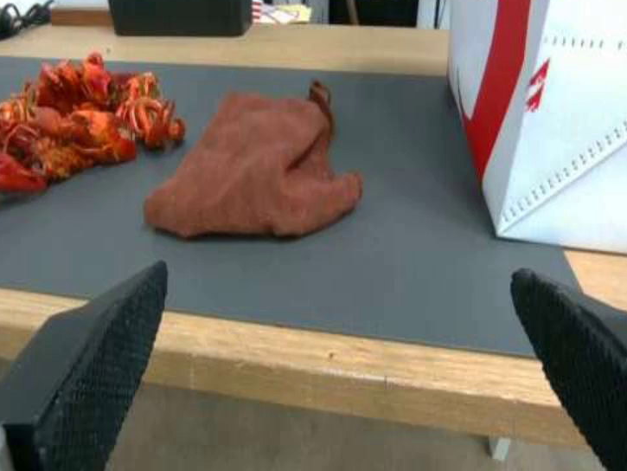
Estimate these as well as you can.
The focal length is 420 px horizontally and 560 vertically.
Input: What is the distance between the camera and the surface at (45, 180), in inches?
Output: 13 in
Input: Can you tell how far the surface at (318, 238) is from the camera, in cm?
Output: 29 cm
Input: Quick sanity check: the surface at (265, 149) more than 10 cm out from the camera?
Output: yep
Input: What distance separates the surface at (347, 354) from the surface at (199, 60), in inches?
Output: 20 in
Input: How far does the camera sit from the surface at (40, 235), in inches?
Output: 11 in
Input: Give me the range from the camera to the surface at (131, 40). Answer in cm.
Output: 74 cm
